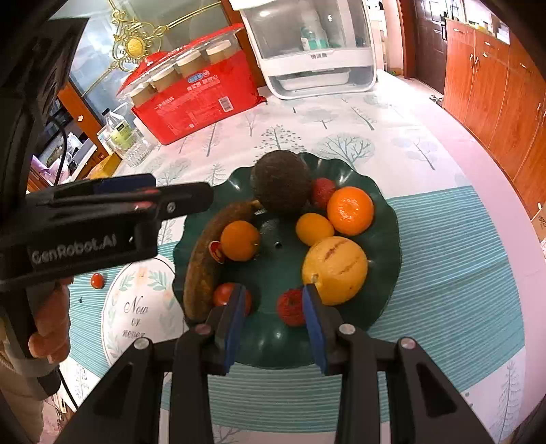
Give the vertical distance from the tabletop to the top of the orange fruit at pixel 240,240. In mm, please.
43 mm
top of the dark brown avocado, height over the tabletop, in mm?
73 mm
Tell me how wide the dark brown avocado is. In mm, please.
63 mm
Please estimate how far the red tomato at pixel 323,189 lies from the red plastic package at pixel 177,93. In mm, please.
397 mm
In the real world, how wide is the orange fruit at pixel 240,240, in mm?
39 mm
